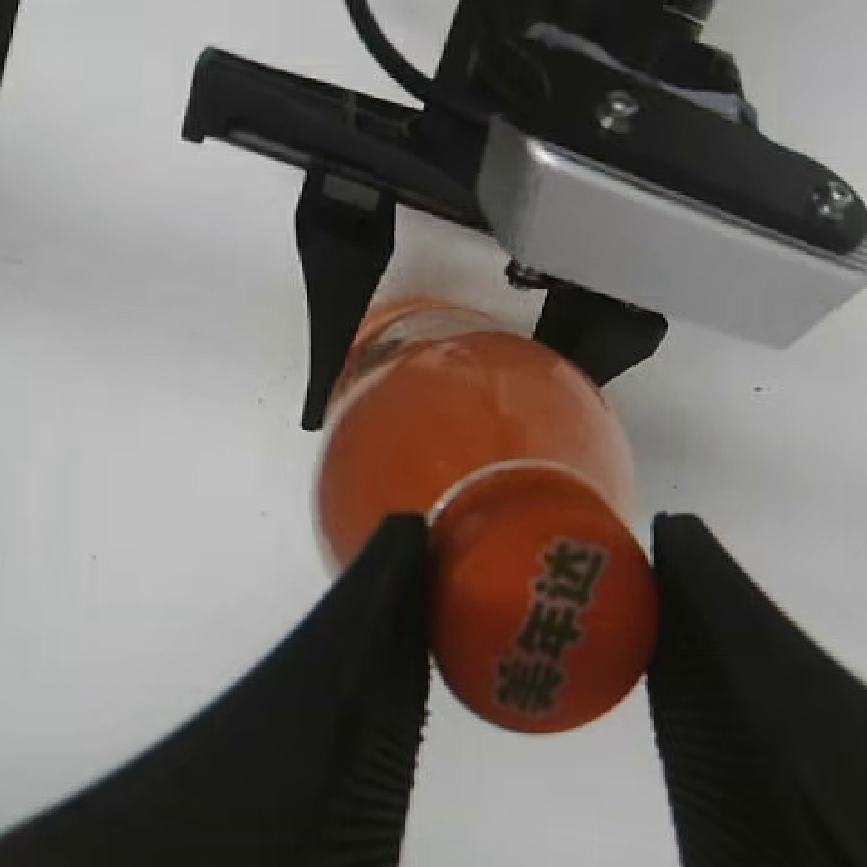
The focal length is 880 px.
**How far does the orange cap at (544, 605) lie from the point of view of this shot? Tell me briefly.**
Somewhere near 10.4 cm.

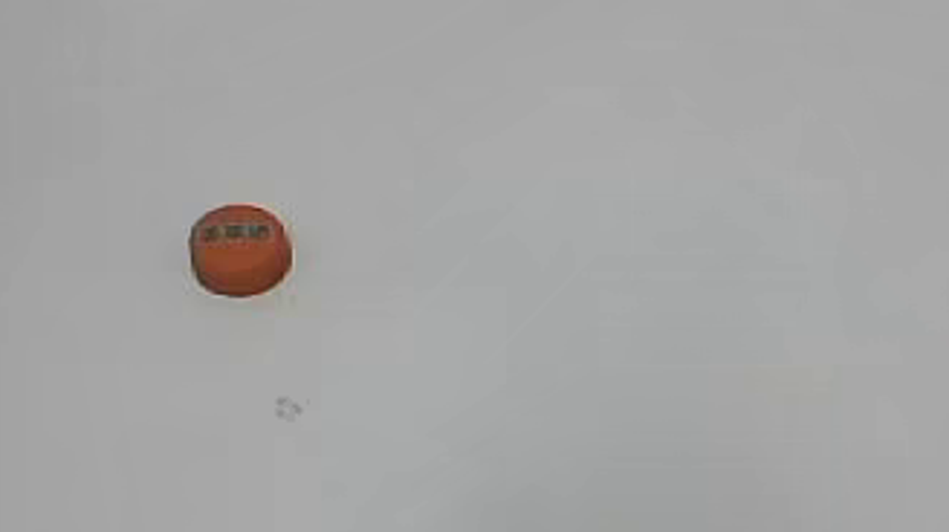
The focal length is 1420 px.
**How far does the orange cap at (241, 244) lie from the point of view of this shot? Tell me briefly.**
Somewhere near 42.0 cm.

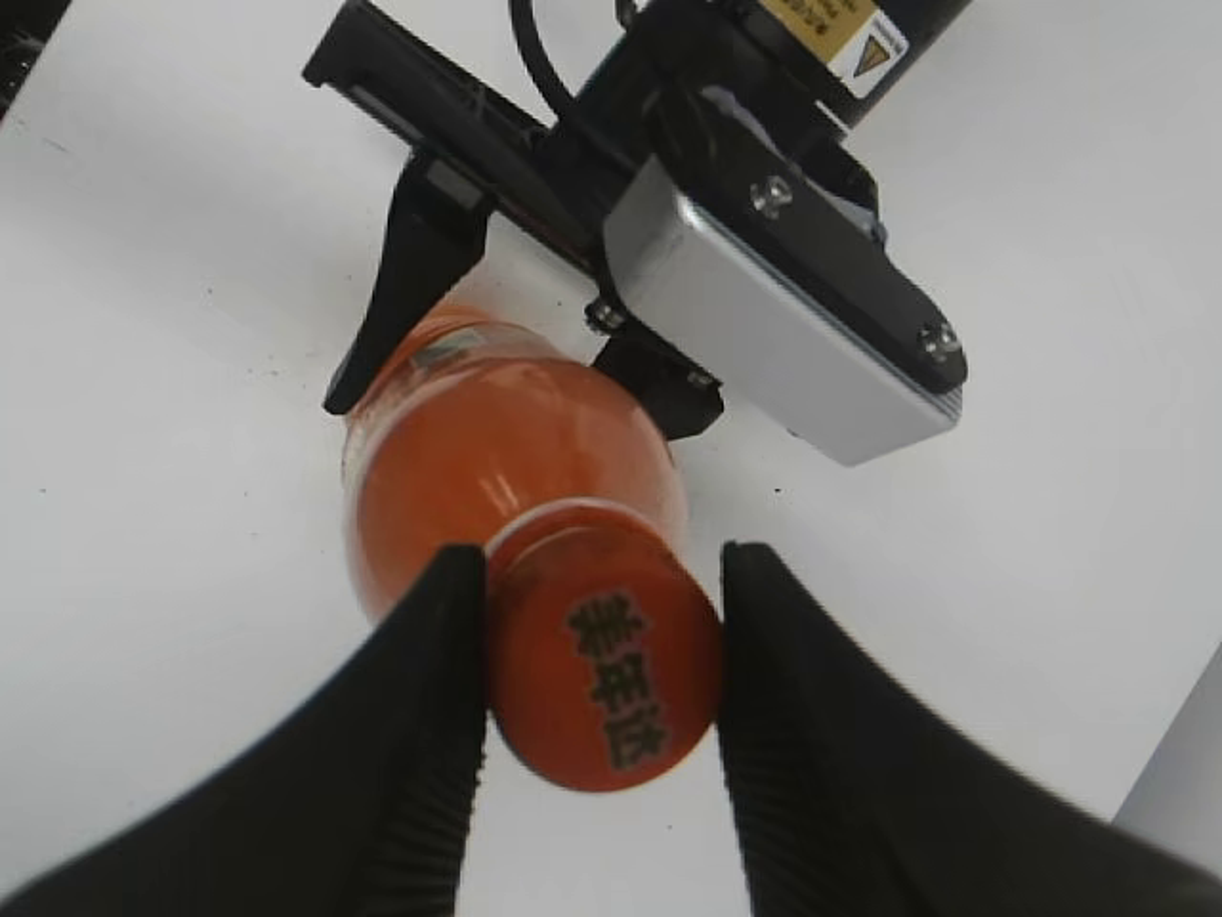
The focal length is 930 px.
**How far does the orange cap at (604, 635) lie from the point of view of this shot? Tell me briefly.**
Somewhere near 10.8 cm.

